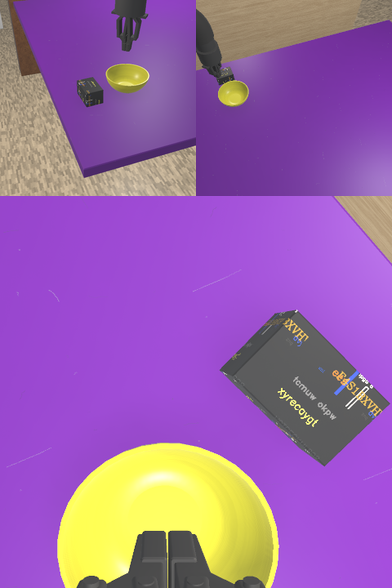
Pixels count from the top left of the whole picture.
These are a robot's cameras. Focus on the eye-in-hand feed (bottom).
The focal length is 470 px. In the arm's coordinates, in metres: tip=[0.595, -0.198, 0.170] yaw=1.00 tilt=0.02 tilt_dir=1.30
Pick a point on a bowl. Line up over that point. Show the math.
Bowl: at (167, 505)
Spot straight below the gripper: (157, 459)
Gap right in the image ≈ 0.006 m
Gap up in the image ≈ -0.034 m
Image right, in the arm's axes = (cos(yaw), sin(yaw)) = (cos(1.00), sin(1.00)) = (0.540, 0.841)
Image up, in the arm's axes = (-sin(yaw), cos(yaw)) = (-0.841, 0.540)
Move = gap right × image right + gap up × image up = 0.006 × (0.540, 0.841) + (-0.034) × (-0.841, 0.540) = (0.032, -0.013) m
Target = tip + move = (0.595, -0.198) + (0.032, -0.013) = (0.627, -0.211) m
Length of the move = √(0.032² + (-0.013)²) = 0.035 m
Lined up already (within 0.02 m)? 0.035 ≥ 0.02, so no
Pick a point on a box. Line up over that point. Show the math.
Box: at (304, 385)
Spot straight below the gripper: (157, 459)
Gap right in the image ≈ 0.082 m
Gap up in the image ≈ 0.050 m
Image right, in the arm's axes = (cos(yaw), sin(yaw)) = (cos(1.00), sin(1.00)) = (0.540, 0.841)
Image up, in the arm's axes = (-sin(yaw), cos(yaw)) = (-0.841, 0.540)
Move = gap right × image right + gap up × image up = 0.082 × (0.540, 0.841) + 0.050 × (-0.841, 0.540) = (0.002, 0.096) m
Target = tip + move = (0.595, -0.198) + (0.002, 0.096) = (0.597, -0.102) m
Length of the move = √(0.002² + 0.096²) = 0.096 m
Lined up already (within 0.02 m)? 0.096 ≥ 0.02, so no
